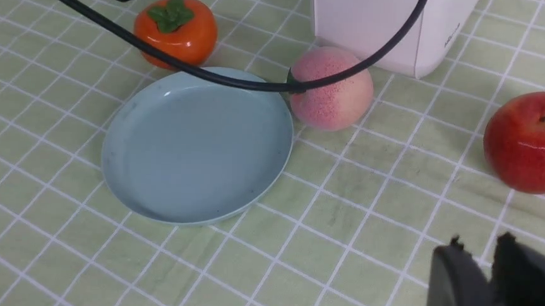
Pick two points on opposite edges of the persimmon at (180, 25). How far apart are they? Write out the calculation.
Physical size ≈ 8.2 cm
Edges: (146, 7), (215, 44)
Size in the image = sqrt((215 - 146)^2 + (44 - 7)^2) = 78 px
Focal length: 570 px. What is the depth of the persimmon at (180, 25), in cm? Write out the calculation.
Depth = focal length * physical size / size in the image = 570 * 8.2 / 78 = 59.9 cm
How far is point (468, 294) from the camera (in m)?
0.091
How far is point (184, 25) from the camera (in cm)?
59.4
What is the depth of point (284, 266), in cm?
47.7
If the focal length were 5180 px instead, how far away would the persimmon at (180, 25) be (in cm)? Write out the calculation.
Depth = focal length * physical size / size in the image = 5180 * 8.2 / 78 = 544.6 cm
